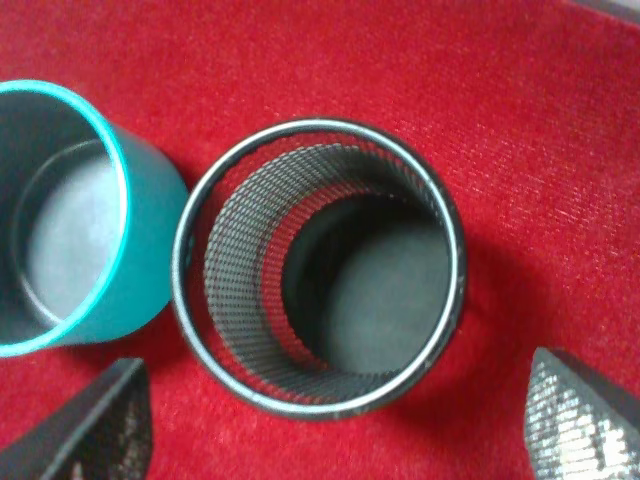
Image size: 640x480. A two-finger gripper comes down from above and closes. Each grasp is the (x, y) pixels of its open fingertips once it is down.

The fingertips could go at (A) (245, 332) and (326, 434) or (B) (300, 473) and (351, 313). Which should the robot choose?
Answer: B

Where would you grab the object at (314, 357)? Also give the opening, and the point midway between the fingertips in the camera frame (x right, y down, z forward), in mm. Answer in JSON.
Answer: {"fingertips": [[328, 433], [468, 181]], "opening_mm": 90, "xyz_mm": [24, 21, 191]}

